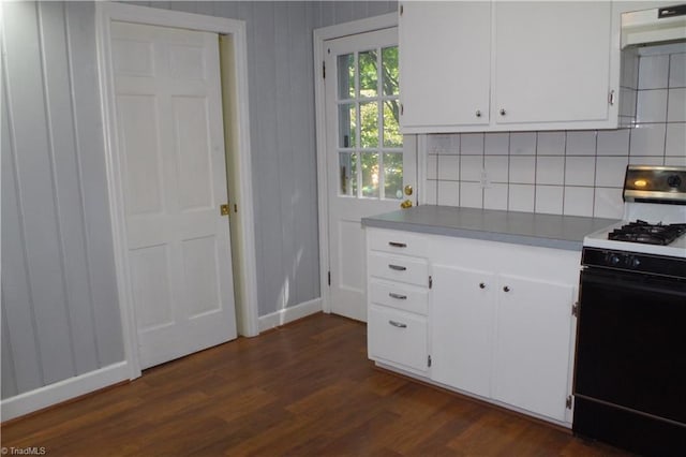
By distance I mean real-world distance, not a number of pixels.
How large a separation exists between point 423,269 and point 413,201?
32.9 inches

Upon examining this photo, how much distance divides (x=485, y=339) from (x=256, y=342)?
5.48 feet

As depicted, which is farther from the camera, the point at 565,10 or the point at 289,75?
the point at 289,75

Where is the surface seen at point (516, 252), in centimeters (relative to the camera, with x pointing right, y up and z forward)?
(80, -11, 251)

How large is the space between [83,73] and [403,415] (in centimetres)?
240

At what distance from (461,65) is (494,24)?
10.3 inches

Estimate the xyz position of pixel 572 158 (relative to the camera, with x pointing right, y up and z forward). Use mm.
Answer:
(1205, 368, 2844)

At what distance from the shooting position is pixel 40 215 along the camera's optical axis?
2715 mm

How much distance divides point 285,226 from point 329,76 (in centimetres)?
114

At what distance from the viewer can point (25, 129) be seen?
2633 mm

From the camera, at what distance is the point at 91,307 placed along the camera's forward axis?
296cm

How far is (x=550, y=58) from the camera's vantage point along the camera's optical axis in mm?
2559

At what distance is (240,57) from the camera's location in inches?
139

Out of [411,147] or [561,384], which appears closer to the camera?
[561,384]

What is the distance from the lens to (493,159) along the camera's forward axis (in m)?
3.15

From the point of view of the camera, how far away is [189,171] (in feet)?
11.2

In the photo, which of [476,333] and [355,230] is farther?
[355,230]

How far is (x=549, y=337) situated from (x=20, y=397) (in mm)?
2590

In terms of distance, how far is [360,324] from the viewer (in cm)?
399

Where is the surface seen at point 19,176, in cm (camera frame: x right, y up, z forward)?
(-157, 25, 263)

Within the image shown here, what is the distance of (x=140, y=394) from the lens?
118 inches

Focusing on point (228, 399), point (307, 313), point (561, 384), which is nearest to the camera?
point (561, 384)

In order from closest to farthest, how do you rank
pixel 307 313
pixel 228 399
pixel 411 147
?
1. pixel 228 399
2. pixel 411 147
3. pixel 307 313
